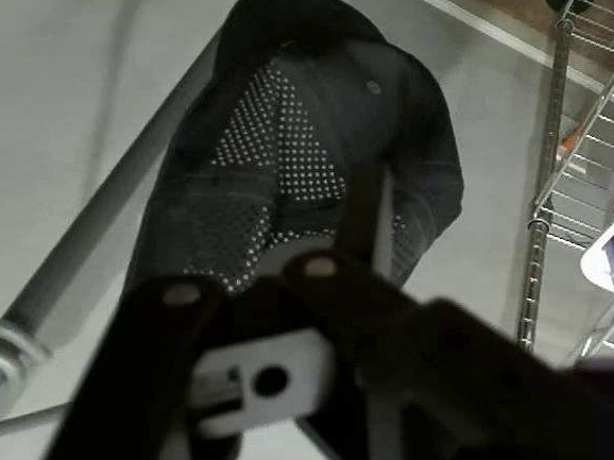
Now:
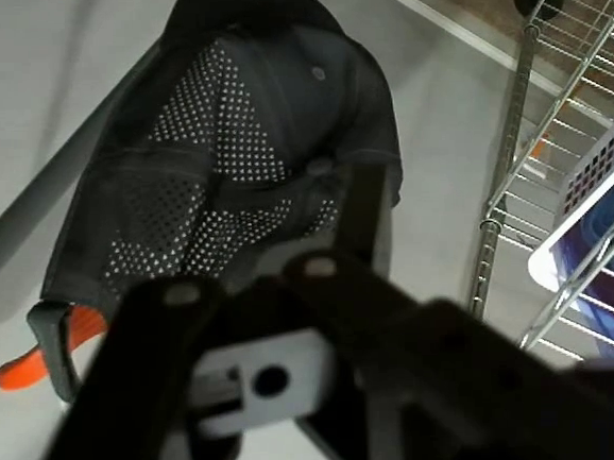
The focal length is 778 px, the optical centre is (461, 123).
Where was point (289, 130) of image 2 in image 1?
[348, 146]
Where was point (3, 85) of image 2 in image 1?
[50, 111]
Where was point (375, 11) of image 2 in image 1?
[406, 14]
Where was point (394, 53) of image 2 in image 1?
[428, 56]
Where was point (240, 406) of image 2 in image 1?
on the gripper
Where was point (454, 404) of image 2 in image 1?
on the gripper
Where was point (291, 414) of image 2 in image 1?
on the gripper
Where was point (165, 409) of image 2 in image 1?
on the gripper
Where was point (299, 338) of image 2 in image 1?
on the gripper
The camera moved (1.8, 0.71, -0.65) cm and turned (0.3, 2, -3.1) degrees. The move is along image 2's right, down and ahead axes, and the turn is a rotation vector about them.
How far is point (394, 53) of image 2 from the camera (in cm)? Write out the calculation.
In image 1: (428, 56)
Lens distortion: small
Corrected for the turn = (428, 56) rotated by (-0.3, -2, 3.1) degrees = (404, 58)
Parallax in x = 404 - 394 = 10 px
Pixels from centre = 404 - 461 = -57 px
Depth = (focal length · move right - pixels from centre · move ahead) / parallax = (778 · 1.8 - (-57) · (-0.65)) / 10 = (1400.4 - 37.05) / 10 = 1363.35 / 10 = 136.3 cm
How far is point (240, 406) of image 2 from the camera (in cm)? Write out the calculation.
In image 1: it moves with the camera, so can't triangulate
Depth ≈ 11.3 cm
